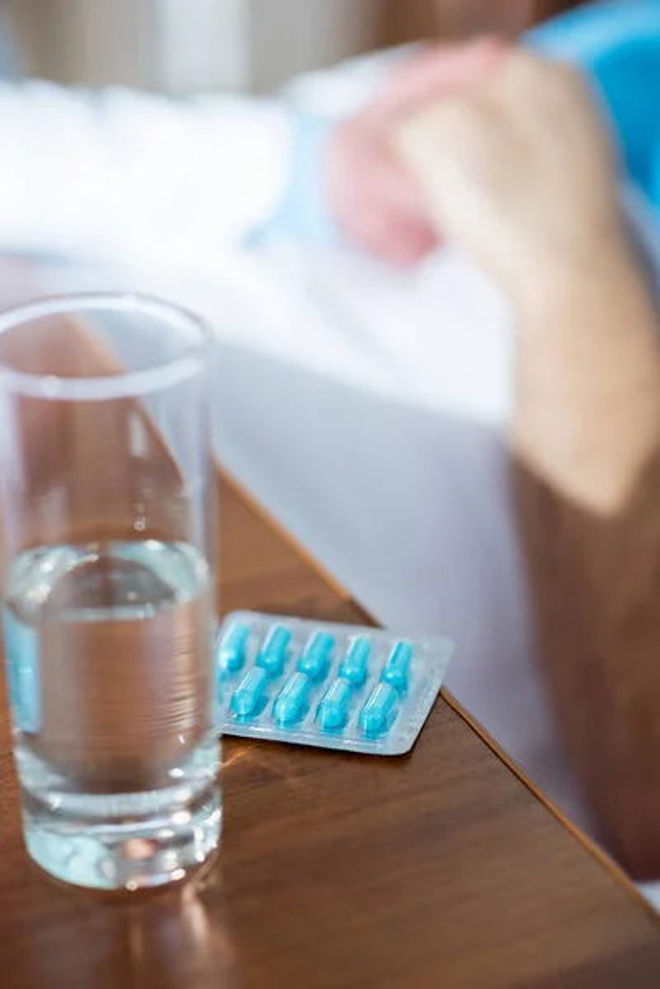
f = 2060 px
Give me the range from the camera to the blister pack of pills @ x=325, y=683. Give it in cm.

74

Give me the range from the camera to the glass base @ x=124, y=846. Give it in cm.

66

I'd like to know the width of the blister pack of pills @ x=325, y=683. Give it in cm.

4

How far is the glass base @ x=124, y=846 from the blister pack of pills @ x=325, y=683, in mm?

117

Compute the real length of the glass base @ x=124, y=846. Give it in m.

0.06

